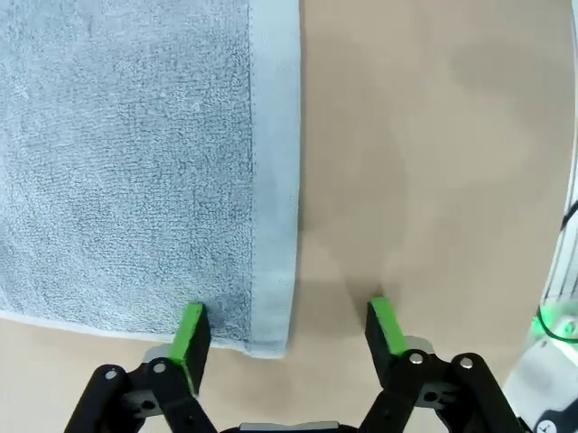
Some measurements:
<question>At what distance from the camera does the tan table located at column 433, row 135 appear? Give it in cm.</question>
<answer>12.0 cm</answer>
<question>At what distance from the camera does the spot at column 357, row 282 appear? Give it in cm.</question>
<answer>14.2 cm</answer>
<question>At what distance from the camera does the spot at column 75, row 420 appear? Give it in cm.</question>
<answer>6.6 cm</answer>
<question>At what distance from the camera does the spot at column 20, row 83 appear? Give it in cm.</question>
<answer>10.8 cm</answer>
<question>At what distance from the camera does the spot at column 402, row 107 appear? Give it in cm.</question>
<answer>11.6 cm</answer>
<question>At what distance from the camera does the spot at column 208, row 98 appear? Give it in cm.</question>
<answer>11.5 cm</answer>
